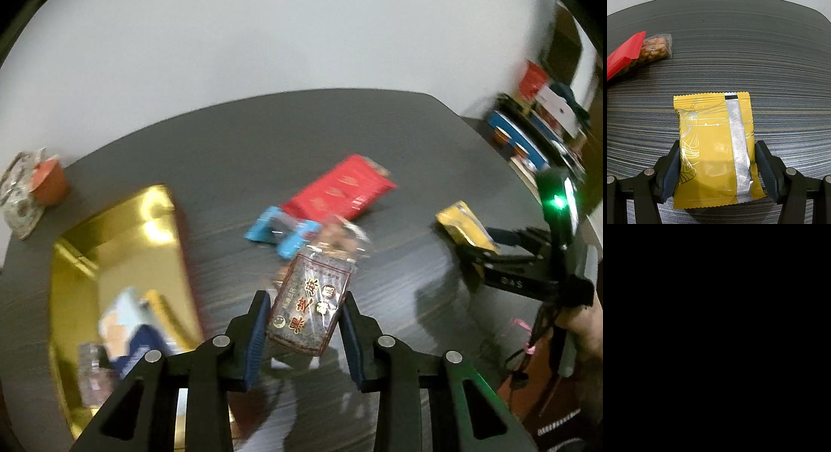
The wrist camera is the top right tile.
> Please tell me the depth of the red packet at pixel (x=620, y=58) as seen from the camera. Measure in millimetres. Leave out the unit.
138
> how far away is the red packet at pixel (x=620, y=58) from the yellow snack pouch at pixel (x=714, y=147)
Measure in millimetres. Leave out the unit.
152
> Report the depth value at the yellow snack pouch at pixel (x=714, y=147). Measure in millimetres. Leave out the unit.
116
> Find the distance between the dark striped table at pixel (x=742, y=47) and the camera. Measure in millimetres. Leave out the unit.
196
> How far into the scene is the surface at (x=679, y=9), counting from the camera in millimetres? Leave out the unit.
262
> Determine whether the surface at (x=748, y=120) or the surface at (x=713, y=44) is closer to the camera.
surface at (x=748, y=120)
